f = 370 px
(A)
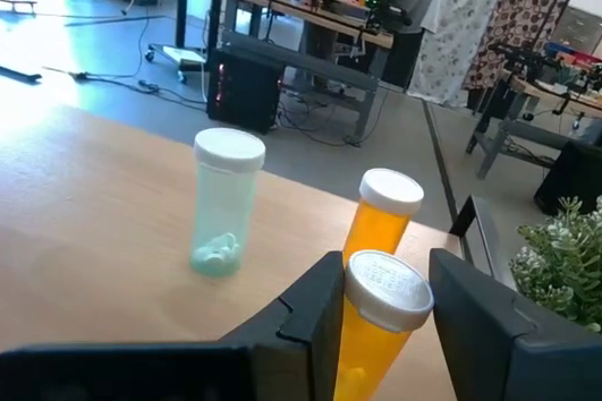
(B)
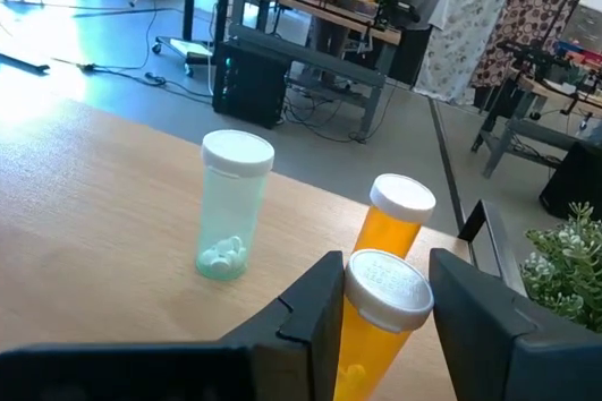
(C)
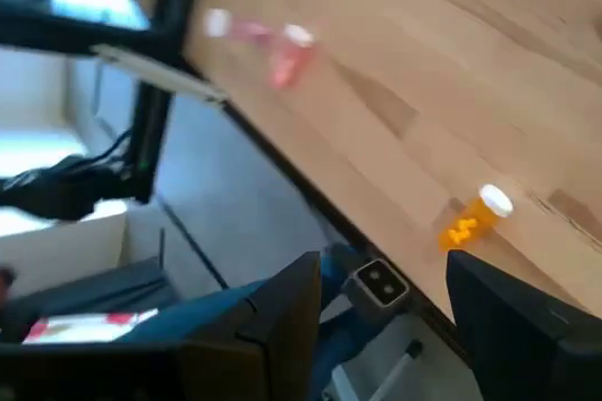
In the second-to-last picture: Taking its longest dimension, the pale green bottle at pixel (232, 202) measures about 6.5 cm.
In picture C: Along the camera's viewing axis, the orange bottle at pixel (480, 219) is 29.2 cm out.
